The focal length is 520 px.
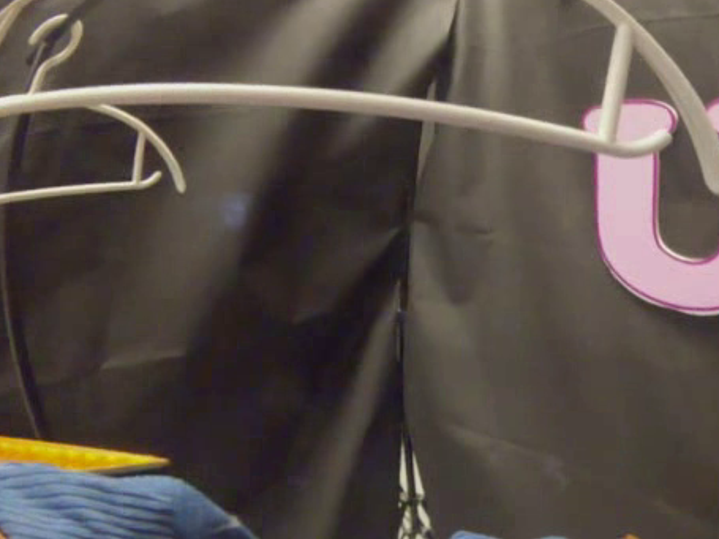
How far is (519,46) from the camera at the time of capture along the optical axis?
0.73 meters

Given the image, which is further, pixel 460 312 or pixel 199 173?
pixel 460 312

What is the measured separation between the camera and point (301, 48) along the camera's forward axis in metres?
0.77

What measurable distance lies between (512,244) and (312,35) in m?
0.53

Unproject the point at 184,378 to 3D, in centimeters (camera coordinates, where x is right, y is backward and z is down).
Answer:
(-24.9, -64.3, 14.6)

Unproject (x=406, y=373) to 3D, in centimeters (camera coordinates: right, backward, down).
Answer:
(7.7, -84.0, 19.8)

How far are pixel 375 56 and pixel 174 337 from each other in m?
0.59

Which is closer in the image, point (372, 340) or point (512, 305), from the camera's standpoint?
point (512, 305)

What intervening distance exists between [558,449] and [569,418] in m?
0.06

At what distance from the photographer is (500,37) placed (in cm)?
77.3

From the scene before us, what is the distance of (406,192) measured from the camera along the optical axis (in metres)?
0.86

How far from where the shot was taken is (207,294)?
658 millimetres

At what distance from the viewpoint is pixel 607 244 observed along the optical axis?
57.1cm

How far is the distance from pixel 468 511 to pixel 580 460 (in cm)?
24.9

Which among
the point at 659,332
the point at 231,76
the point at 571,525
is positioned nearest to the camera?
the point at 659,332

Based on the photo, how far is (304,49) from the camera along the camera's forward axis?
0.77 meters

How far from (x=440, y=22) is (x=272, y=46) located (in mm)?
337

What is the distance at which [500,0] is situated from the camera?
0.79 metres

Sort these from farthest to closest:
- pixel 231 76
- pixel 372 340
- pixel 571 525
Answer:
pixel 372 340 → pixel 231 76 → pixel 571 525

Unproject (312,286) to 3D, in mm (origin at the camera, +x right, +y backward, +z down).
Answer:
(-72, -753, 27)

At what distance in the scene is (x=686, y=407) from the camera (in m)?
0.45

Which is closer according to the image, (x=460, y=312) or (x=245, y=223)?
(x=245, y=223)

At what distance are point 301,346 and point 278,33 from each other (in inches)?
21.96
